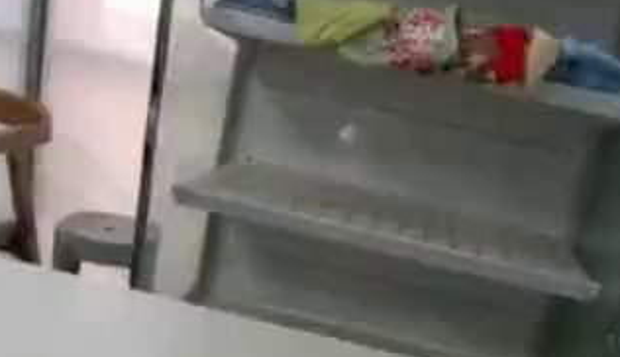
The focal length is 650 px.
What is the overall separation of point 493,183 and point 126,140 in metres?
1.106

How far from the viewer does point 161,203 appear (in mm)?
1370

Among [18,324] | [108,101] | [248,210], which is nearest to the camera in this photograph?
[18,324]

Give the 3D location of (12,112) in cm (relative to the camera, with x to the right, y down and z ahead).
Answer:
(-81.9, -17.4, 192.1)

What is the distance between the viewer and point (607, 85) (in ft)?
4.020

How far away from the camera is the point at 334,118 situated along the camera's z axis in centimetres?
166.5

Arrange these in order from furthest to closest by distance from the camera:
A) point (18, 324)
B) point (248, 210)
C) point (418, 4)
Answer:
point (418, 4)
point (248, 210)
point (18, 324)

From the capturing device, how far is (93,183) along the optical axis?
6.857 feet

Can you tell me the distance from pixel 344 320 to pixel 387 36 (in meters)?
0.785

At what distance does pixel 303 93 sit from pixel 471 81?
565mm

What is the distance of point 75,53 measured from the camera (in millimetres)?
2053

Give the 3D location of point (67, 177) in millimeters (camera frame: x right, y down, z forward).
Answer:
(-745, 4, 2108)

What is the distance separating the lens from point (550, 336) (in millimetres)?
1578

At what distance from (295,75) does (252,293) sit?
22.96 inches

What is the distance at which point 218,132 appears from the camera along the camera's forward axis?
62.88 inches

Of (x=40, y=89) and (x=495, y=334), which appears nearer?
(x=495, y=334)

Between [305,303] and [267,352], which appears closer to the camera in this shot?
[267,352]

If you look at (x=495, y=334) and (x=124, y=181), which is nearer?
(x=495, y=334)

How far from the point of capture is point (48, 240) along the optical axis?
2117 mm

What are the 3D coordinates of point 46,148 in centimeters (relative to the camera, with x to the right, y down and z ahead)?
(-80.8, -8.6, 211.6)

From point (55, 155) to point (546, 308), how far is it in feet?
5.018

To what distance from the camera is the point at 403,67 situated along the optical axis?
123.9 centimetres

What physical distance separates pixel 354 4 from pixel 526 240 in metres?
0.667
